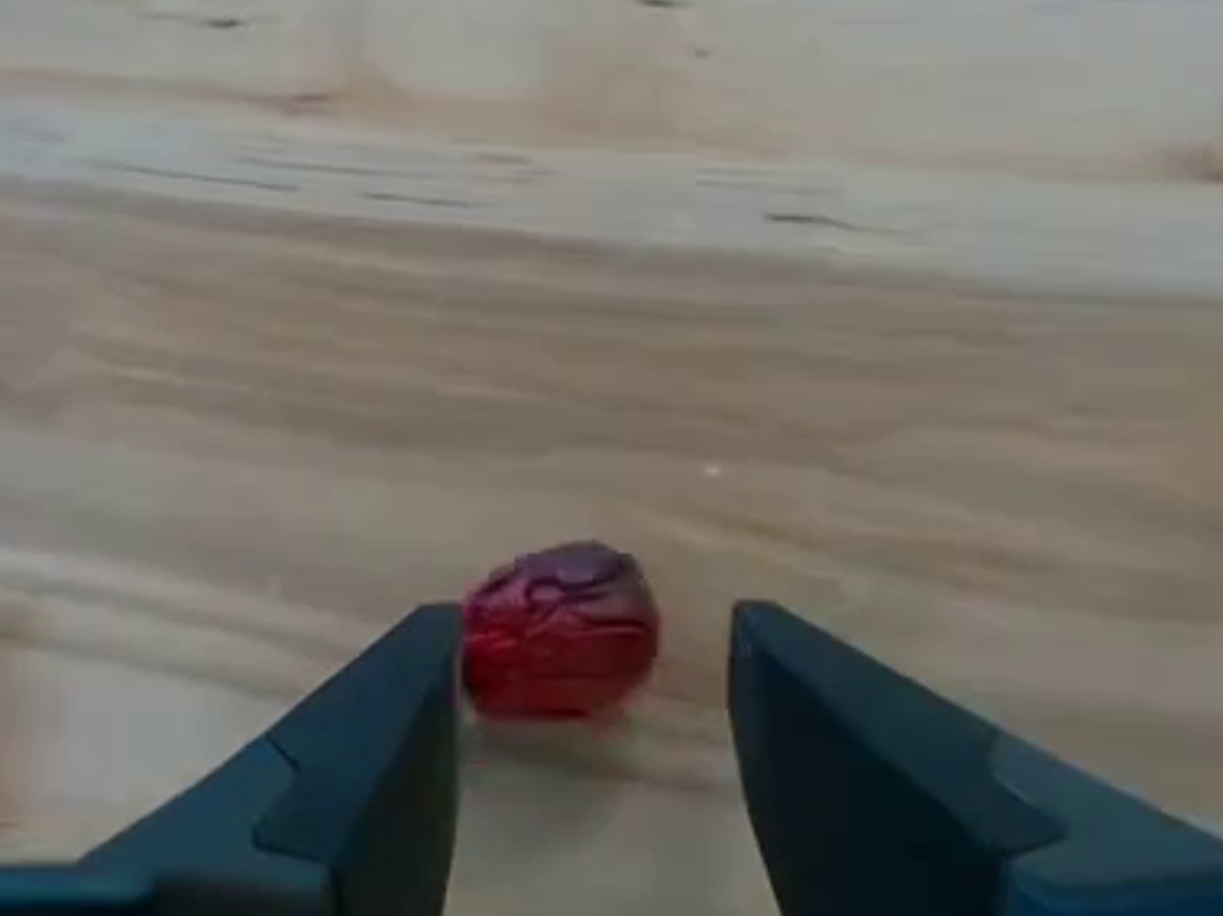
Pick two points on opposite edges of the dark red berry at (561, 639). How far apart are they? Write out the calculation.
Real size ≈ 1.9 cm
Edges: (561, 545), (561, 720)
Apparent size = 720 − 545 = 175 px
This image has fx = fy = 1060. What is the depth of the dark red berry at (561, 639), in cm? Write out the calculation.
Depth = focal length × real size / apparent size = 1060 × 1.9 / 175 = 11.5 cm
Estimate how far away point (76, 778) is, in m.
0.131
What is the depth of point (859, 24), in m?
0.129
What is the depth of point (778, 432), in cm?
12.5
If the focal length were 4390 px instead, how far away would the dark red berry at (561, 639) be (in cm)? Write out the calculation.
Depth = focal length × real size / apparent size = 4390 × 1.9 / 175 = 47.7 cm
